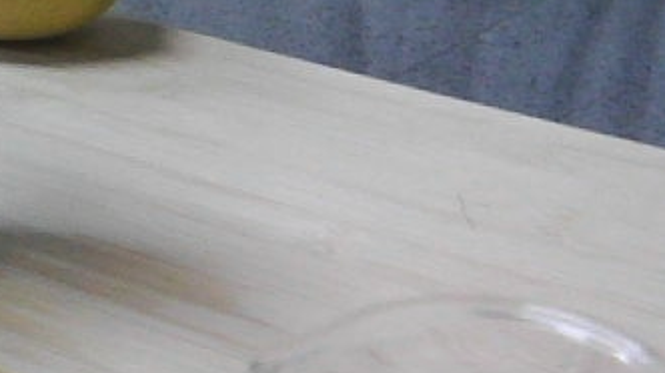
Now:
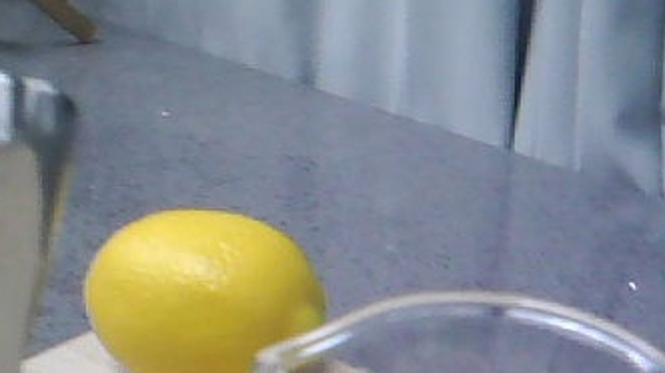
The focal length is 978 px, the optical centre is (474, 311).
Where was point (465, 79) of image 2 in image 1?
out of view
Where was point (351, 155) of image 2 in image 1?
out of view
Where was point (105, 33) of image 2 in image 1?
out of view
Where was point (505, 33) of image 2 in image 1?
out of view
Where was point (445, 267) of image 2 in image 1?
out of view
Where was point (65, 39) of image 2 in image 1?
out of view
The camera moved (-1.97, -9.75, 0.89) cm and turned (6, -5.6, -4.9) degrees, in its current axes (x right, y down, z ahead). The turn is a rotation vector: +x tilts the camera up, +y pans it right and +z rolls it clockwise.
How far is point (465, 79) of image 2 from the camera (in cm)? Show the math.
In image 1: out of view, so can't triangulate
Estimated depth ≈ 70.3 cm
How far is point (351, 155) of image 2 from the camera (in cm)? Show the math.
In image 1: out of view, so can't triangulate
Estimated depth ≈ 65.7 cm
